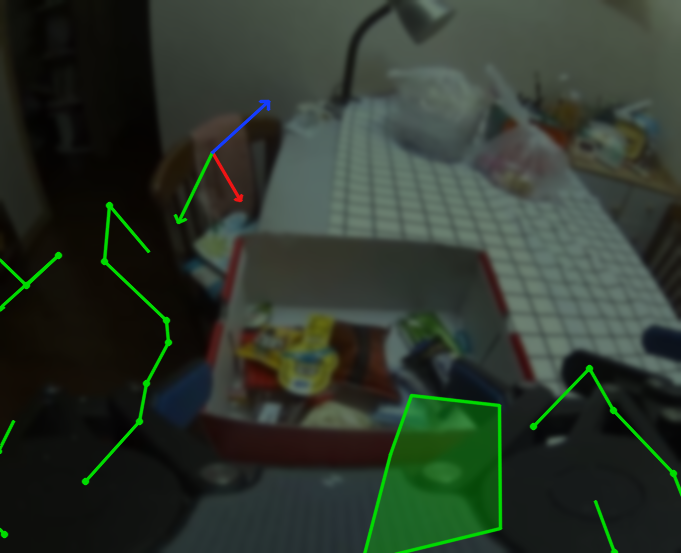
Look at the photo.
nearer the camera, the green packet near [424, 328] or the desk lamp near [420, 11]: the green packet
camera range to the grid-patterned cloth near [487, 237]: 61.6cm
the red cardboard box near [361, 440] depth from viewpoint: 25.6cm
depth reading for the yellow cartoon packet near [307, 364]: 33.9cm
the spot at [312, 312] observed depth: 45.7cm
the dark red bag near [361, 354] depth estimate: 35.3cm
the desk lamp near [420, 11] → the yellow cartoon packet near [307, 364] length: 79.2cm
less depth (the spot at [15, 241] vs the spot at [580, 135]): the spot at [580, 135]
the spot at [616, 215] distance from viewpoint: 100.0cm
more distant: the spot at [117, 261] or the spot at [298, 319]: the spot at [117, 261]
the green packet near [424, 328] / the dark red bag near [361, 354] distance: 10.9cm
